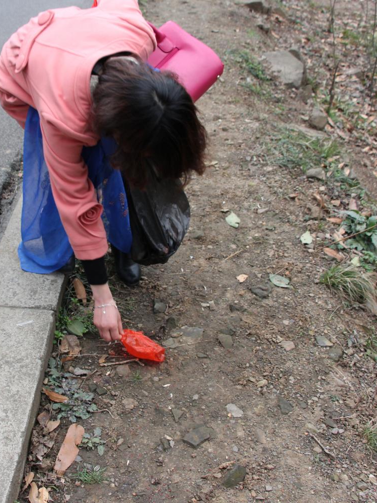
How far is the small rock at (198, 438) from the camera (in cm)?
194.2
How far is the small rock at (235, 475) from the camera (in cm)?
182.5
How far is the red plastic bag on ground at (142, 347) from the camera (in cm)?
215.4
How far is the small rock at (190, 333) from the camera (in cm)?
235.2
